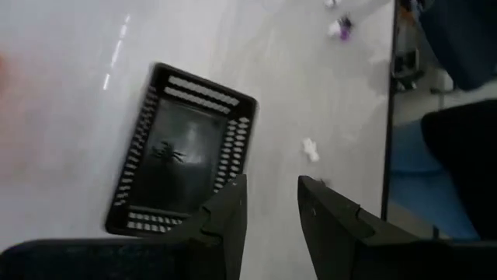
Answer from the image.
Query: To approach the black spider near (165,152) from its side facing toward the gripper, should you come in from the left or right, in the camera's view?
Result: right
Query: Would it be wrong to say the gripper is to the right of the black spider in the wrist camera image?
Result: no
